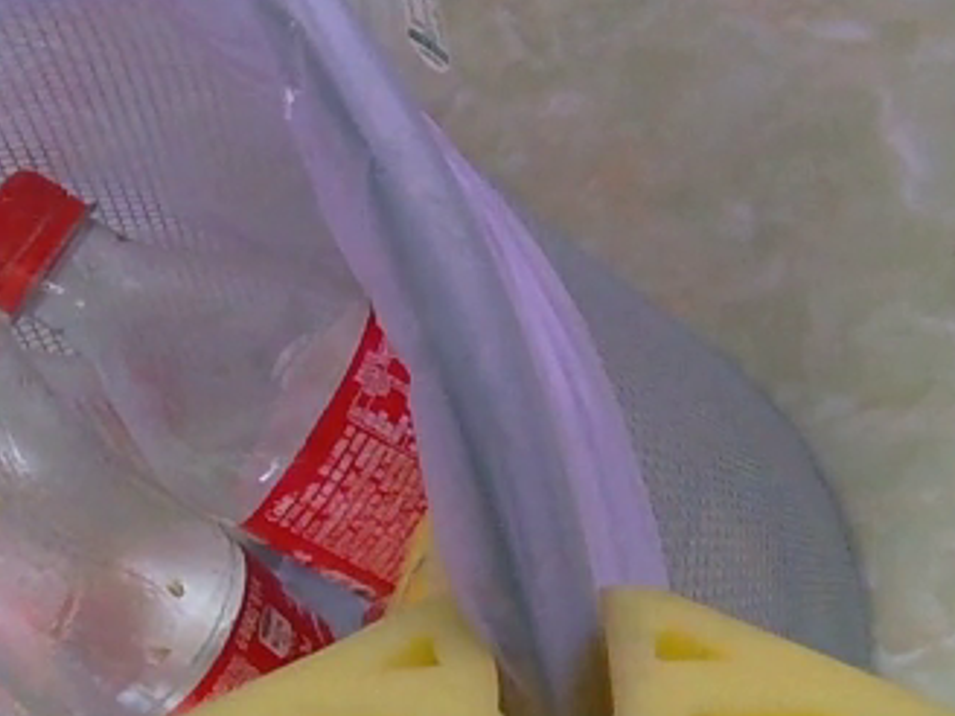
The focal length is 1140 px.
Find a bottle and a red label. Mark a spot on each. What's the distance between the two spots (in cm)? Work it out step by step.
Bottle: at (251, 376), depth: about 25.4 cm
Red label: at (342, 507), depth: about 24.7 cm
Offset in the image plane: about 3.5 cm
Depth offset = 25.4 - 24.7 = 0.7 cm
Distance = sqrt(offset in the image plane^2 + depth offset^2) = sqrt(3.5^2 + 0.7^2) = 3.6 cm
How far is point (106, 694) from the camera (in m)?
0.251
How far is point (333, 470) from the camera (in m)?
0.244
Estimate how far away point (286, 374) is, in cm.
25.3
